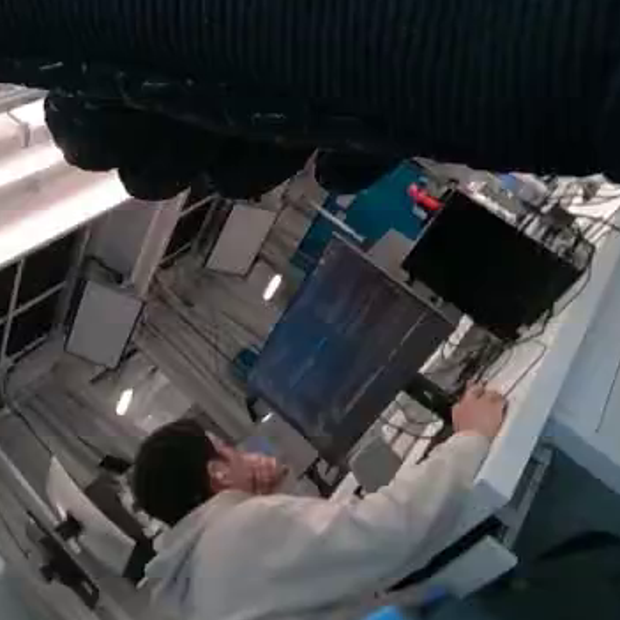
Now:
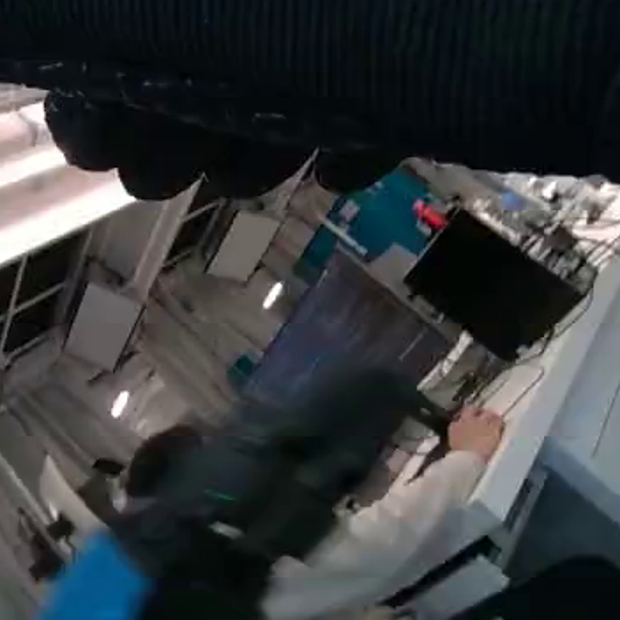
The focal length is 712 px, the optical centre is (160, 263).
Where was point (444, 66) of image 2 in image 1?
on the gripper
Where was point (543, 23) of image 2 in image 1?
on the gripper
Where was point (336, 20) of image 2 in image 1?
on the gripper
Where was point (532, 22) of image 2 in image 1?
on the gripper
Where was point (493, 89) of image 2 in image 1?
on the gripper
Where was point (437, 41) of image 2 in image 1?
on the gripper
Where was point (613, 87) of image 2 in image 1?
on the gripper
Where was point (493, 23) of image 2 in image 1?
on the gripper
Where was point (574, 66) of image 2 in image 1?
on the gripper
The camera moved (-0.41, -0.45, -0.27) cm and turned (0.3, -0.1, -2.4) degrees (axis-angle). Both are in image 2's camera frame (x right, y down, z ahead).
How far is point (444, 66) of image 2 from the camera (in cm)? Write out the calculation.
In image 1: it moves with the camera, so can't triangulate
Estimated depth: about 5.5 cm
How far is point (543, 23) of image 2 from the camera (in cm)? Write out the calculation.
In image 1: it moves with the camera, so can't triangulate
Estimated depth: about 5.1 cm
